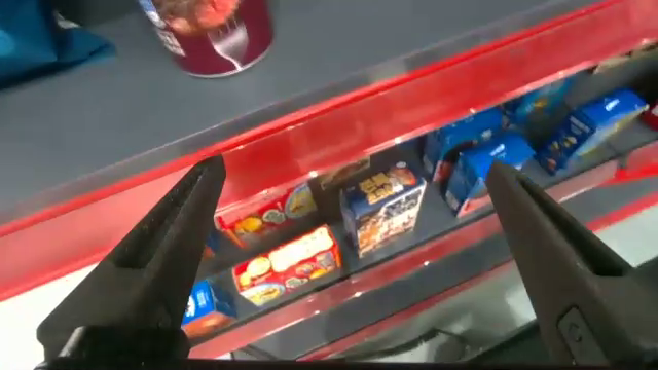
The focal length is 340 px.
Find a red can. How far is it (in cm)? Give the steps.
Position in the image: (213, 31)
Opposite edges: (160, 38), (271, 38)
Apparent size = 271 - 160 = 111 px
True size ≈ 5.9 cm
Distance = focal length · true size / apparent size = 340 · 5.9 / 111 = 18.1 cm
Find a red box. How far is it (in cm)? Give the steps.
Position in the image: (302, 260)
Opposite edges: (238, 290), (336, 244)
Apparent size = √((336 - 238)² + (290 - 244)²) = 108 px
True size ≈ 14.4 cm
Distance = focal length · true size / apparent size = 340 · 14.4 / 108 = 45.3 cm
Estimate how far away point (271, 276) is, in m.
0.444
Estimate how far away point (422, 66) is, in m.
0.189
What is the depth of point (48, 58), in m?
0.193
